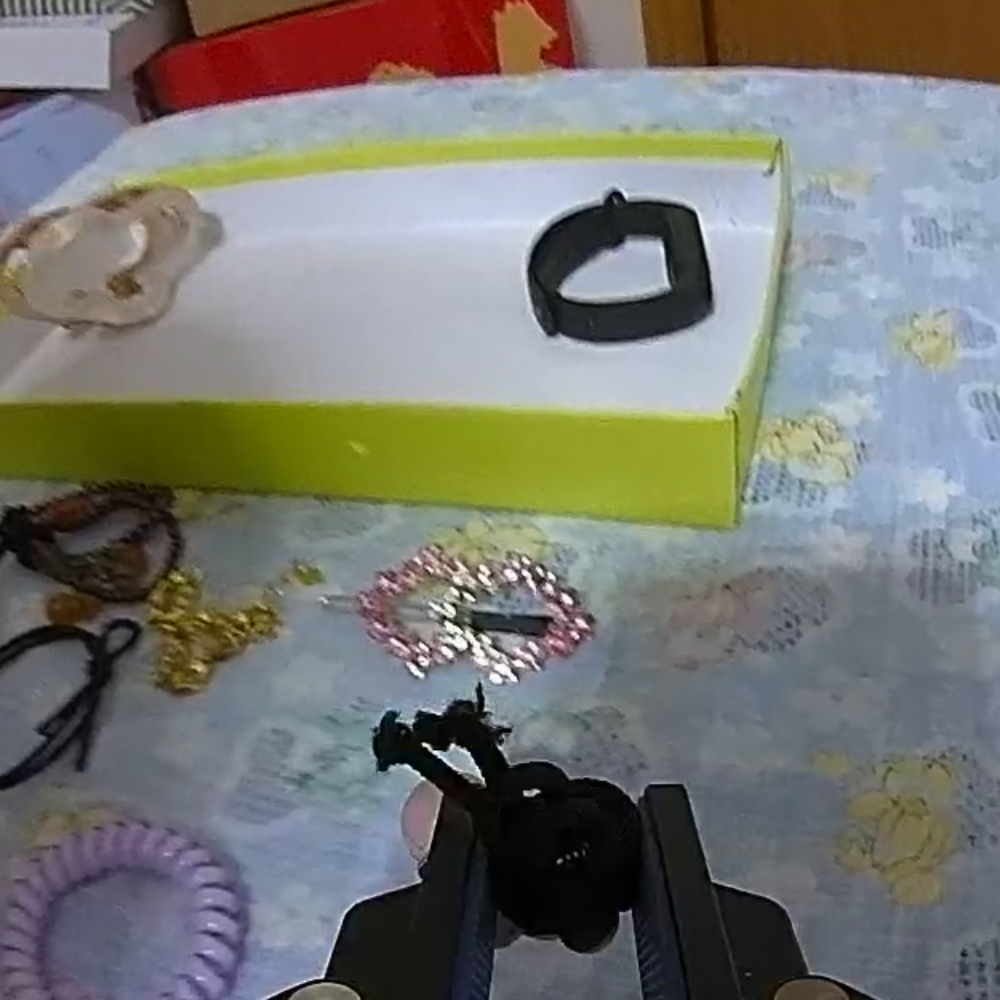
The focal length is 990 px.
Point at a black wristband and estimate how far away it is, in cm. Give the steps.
Pixel: (592, 229)
Edges: (528, 279), (706, 254)
Span in the image = √((706 - 528)² + (279 - 254)²) = 180 px
Physical span ≈ 5.4 cm
Distance = focal length · physical span / span in the image = 990 · 5.4 / 180 = 29.7 cm
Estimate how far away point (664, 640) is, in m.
0.203
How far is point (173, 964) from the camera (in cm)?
16.5
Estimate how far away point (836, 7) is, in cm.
90.6
